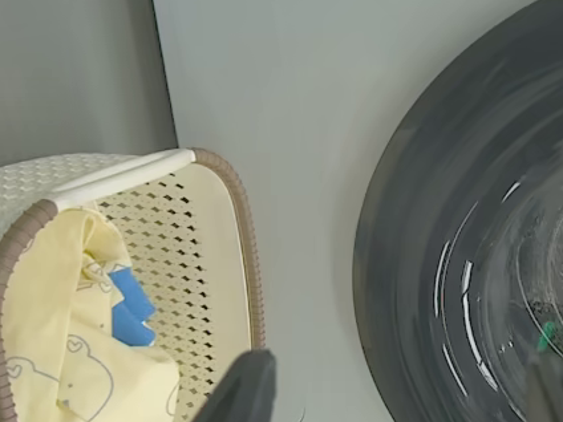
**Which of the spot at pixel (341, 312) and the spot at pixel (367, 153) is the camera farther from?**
The spot at pixel (341, 312) sits farther back.

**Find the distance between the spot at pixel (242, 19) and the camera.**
The depth is 515 millimeters.

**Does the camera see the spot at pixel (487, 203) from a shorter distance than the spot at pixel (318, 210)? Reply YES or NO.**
YES.

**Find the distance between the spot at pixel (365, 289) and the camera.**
It's about 511 millimeters away.

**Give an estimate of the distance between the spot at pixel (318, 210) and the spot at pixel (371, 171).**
Close to 64 millimeters.

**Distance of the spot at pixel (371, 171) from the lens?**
506 millimeters, roughly.

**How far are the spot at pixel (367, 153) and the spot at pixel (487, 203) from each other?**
Just about 100 millimeters.

